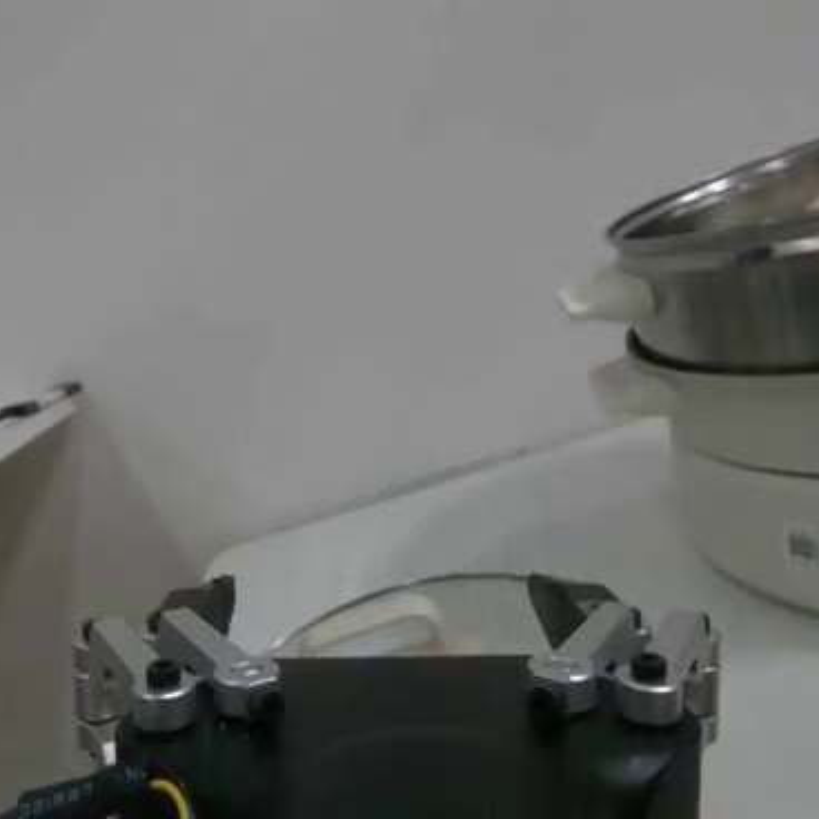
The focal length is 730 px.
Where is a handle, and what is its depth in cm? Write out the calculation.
Position in the image: (613, 297)
Edge pixels: (559, 293), (653, 293)
Apparent span = 653 - 559 = 94 px
Actual span ≈ 5.8 cm
Distance from the camera = focal length × actual span / apparent span = 730 × 5.8 / 94 = 45.0 cm
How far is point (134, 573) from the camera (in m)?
0.82
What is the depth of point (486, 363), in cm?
72.4
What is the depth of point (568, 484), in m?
0.64
